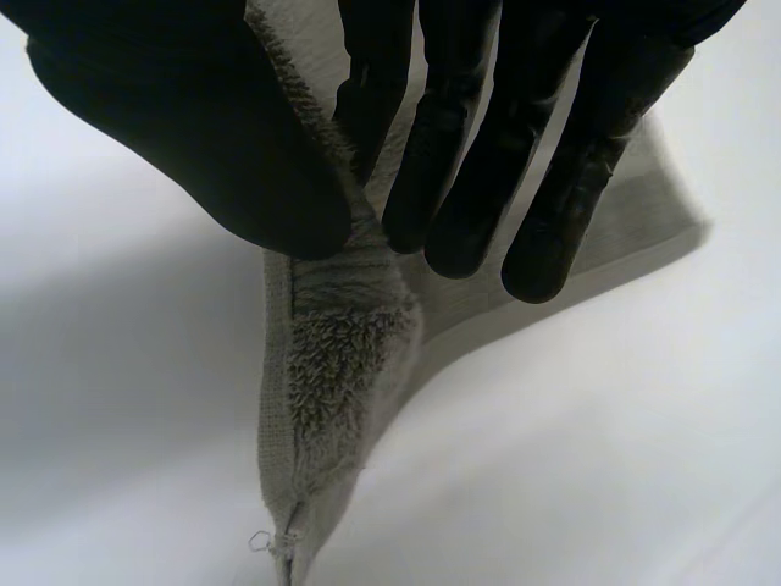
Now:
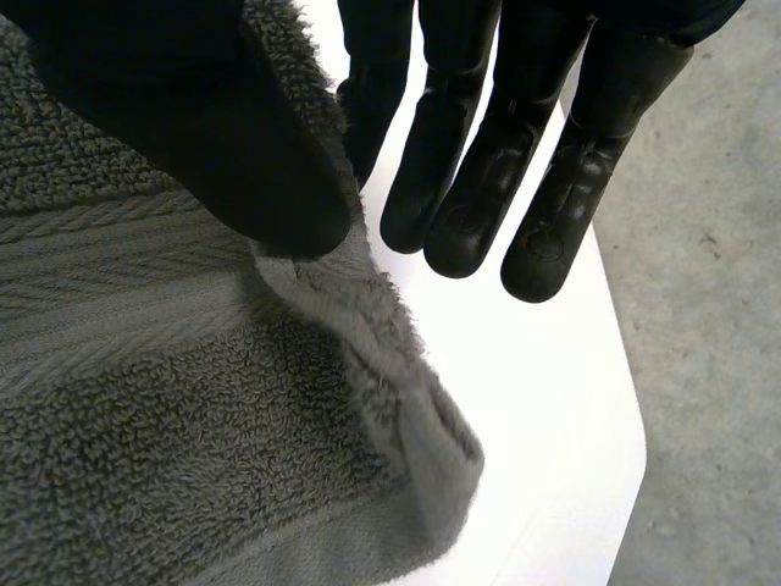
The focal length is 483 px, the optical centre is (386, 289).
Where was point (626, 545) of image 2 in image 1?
out of view
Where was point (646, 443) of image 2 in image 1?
out of view
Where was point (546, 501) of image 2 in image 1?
out of view
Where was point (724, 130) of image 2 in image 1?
out of view
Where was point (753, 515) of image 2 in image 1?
out of view
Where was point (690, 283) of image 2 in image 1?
out of view
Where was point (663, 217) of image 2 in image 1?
out of view
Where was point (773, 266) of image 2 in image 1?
out of view
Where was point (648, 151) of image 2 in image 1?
out of view
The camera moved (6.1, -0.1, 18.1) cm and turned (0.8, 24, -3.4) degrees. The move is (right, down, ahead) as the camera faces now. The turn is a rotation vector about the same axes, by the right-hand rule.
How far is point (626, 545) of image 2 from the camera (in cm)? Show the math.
Match in image 1: out of view, so can't triangulate
Depth by eye ≈ 61.5 cm
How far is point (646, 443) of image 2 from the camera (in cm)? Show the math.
Match in image 1: out of view, so can't triangulate
Depth by eye ≈ 57.0 cm
